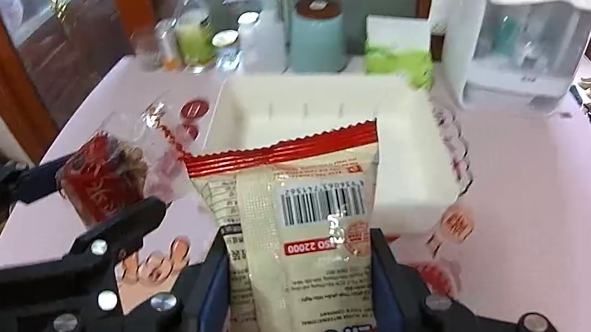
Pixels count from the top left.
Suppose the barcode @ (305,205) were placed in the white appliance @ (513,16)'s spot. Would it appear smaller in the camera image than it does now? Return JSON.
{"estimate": "yes"}
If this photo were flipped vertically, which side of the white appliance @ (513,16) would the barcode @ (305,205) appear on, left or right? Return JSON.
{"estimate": "left"}
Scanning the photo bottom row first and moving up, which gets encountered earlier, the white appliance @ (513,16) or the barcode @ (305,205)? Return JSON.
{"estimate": "the barcode"}
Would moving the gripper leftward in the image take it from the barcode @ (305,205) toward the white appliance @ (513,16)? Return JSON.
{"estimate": "no"}
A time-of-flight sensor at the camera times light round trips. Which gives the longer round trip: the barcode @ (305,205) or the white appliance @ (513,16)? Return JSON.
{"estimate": "the white appliance"}
